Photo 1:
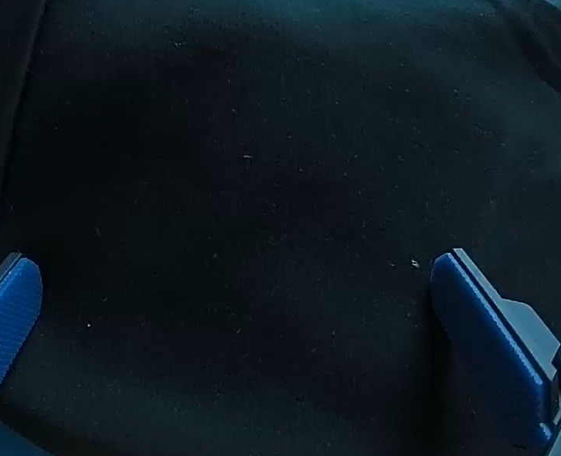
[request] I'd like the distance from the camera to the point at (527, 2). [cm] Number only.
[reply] 17.0
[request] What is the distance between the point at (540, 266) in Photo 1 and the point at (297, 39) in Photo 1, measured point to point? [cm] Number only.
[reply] 10.1
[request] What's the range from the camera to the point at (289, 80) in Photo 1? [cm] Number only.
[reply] 12.4
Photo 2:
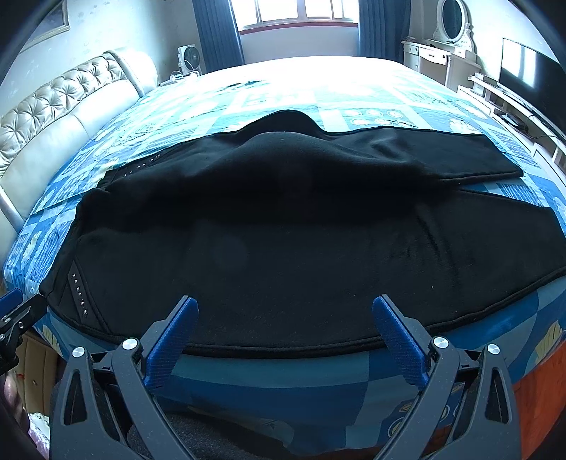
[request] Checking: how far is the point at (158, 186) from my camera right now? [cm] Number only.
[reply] 23.1
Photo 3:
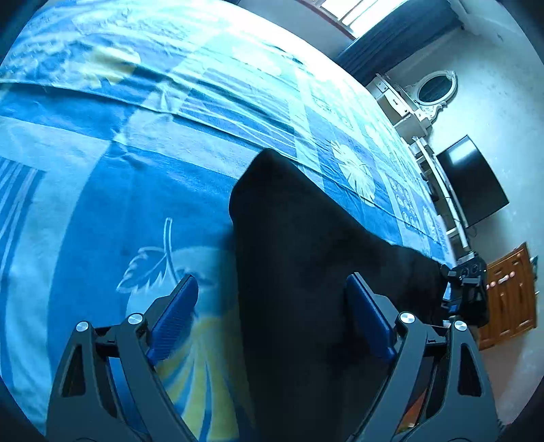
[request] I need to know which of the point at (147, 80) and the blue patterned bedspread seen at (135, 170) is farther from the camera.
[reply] point at (147, 80)
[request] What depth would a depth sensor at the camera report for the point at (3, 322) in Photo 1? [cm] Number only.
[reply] 8.8
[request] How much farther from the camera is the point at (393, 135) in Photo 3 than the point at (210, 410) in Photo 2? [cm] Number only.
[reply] 79.6
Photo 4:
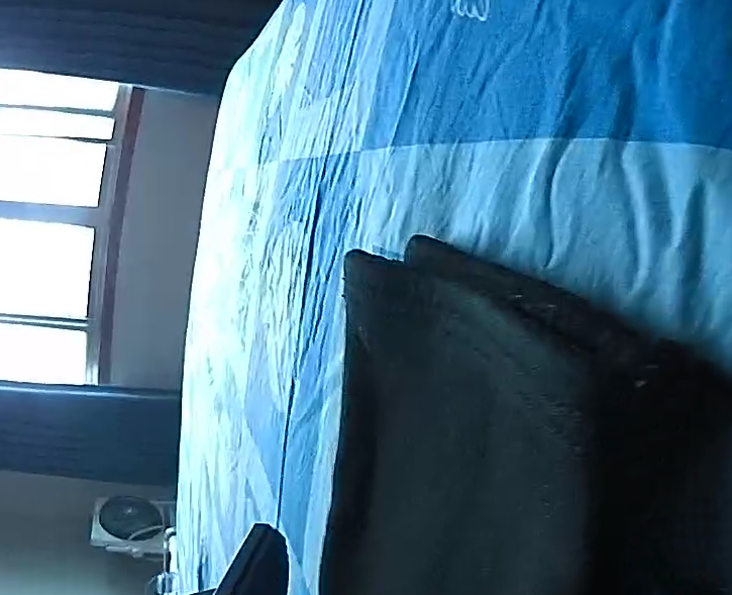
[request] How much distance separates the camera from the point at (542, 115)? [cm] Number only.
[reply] 15.0
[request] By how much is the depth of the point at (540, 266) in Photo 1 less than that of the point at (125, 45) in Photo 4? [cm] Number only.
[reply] 257.5
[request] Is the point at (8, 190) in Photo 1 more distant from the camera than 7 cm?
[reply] Yes.
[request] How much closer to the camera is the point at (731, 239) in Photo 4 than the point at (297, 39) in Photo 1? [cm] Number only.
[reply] 3.4
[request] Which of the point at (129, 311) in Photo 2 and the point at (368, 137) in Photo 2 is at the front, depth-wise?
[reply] point at (129, 311) in Photo 2
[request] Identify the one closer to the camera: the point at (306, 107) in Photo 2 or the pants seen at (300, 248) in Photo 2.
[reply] pants seen at (300, 248) in Photo 2
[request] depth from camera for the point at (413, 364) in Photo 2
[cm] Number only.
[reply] 6.3
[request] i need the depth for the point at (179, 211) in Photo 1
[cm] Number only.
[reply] 11.2
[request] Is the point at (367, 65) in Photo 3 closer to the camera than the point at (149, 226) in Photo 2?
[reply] No.
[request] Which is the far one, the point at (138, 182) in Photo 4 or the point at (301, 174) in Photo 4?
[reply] point at (138, 182) in Photo 4
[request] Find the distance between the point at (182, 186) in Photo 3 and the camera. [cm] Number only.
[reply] 14.5
